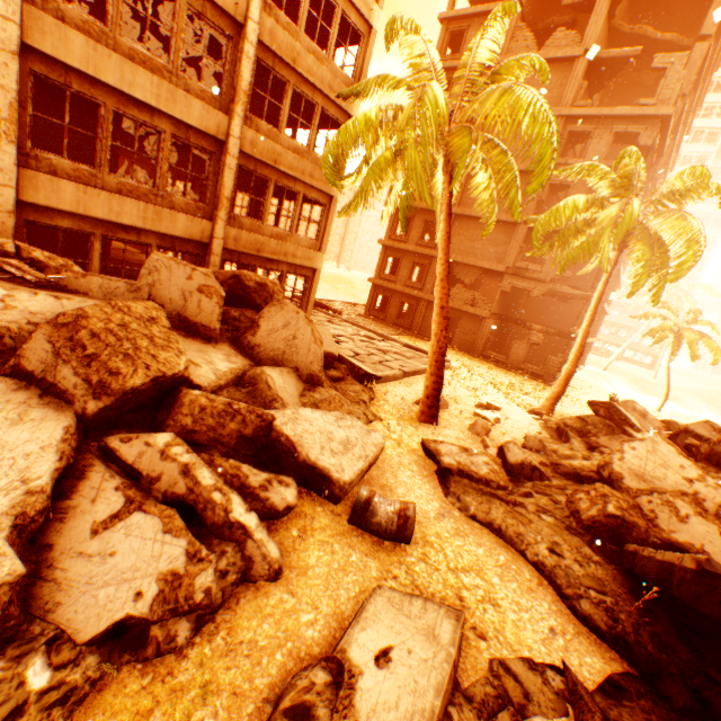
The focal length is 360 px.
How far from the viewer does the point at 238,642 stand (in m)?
3.43

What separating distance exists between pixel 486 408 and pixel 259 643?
9.25 m

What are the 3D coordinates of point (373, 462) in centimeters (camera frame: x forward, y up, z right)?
(627, -177, 23)

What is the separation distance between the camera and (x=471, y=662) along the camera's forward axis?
12.1 feet

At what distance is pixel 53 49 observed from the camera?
748cm

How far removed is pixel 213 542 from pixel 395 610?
2108mm

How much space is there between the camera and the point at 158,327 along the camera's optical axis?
5.36 m

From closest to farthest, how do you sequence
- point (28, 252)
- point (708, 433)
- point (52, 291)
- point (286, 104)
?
1. point (52, 291)
2. point (28, 252)
3. point (708, 433)
4. point (286, 104)

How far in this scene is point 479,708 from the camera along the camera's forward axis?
331 centimetres

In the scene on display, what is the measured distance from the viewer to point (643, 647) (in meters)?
4.21

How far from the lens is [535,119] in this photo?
816 cm

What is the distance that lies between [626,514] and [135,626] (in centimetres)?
672

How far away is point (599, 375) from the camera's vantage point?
38156mm

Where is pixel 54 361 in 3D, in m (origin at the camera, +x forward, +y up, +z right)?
(4.39, -0.01, -3.73)

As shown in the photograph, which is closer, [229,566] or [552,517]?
[229,566]

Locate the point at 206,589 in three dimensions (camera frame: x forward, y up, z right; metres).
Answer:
(3.52, -2.24, -1.50)

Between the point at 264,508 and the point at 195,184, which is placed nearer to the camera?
the point at 264,508

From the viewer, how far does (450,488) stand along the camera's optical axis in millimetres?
6305

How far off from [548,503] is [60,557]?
278 inches

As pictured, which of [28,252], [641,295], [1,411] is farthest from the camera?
[641,295]

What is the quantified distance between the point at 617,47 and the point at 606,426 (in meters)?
27.3

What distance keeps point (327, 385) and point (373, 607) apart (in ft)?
18.4
